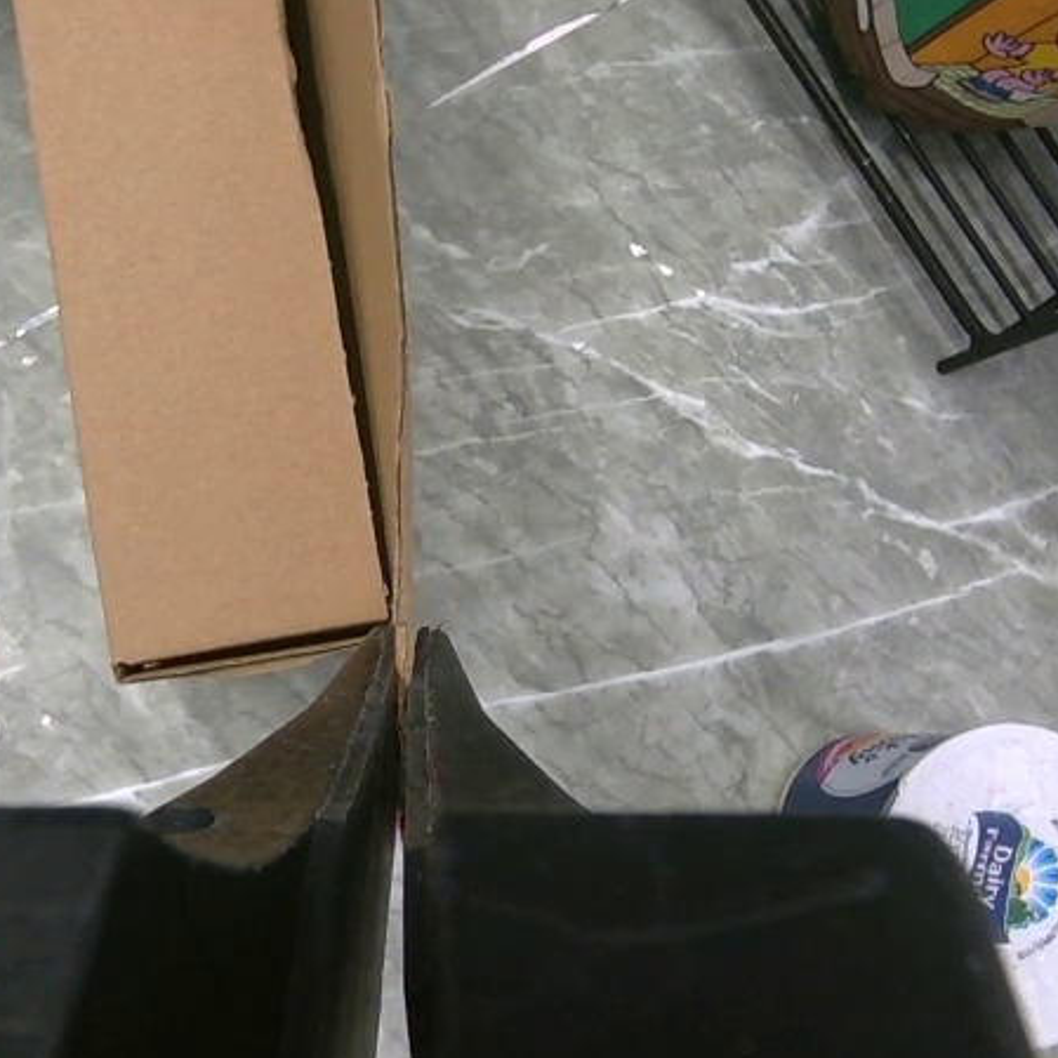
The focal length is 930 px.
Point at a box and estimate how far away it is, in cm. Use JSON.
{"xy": [210, 116], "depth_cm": 16.5}
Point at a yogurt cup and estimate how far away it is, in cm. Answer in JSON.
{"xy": [1037, 818], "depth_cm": 21.2}
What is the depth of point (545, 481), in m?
0.27
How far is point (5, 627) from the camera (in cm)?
24.3
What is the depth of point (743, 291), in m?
0.28
